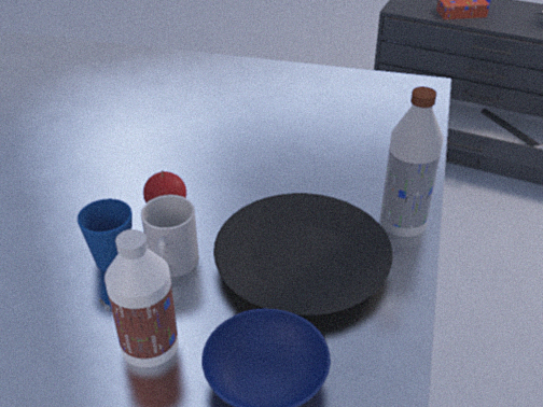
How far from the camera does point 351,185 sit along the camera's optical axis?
3.325 ft

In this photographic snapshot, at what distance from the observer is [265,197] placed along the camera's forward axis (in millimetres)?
954

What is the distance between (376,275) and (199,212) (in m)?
0.274

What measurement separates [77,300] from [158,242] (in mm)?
131

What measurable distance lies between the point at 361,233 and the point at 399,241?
2.11 inches

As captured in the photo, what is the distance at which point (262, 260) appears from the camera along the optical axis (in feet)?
2.895

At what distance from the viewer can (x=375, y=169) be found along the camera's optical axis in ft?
3.429

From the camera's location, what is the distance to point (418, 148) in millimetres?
834

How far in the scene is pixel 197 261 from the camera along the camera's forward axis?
34.68 inches

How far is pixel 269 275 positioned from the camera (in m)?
0.861

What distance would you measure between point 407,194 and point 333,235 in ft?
0.379

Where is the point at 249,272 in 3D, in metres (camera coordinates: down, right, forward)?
(0.089, -0.028, 0.860)

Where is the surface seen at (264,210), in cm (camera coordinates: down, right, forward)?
(1.0, -1.0, 94.2)

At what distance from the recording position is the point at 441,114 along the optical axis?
46.06 inches

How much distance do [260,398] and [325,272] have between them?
0.679 ft

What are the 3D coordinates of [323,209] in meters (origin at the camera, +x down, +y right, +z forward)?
(0.008, 0.073, 0.947)

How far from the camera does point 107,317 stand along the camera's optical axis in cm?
81.0
